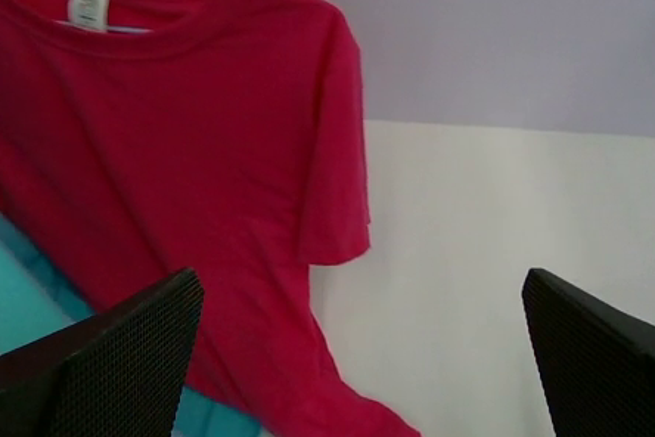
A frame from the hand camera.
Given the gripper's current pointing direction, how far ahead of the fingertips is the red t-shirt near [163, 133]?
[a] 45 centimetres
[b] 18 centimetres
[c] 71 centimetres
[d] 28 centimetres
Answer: d
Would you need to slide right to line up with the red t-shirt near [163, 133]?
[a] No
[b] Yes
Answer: a
